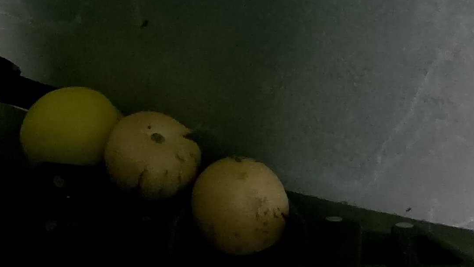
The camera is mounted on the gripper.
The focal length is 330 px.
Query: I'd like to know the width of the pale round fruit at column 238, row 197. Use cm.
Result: Around 3.8 cm across.
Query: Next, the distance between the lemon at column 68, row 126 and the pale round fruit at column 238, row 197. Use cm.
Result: About 8.8 cm.
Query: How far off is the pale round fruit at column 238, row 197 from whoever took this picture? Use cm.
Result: Roughly 12.5 cm.
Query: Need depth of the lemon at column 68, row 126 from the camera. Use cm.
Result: It's roughly 14.2 cm from the lens.
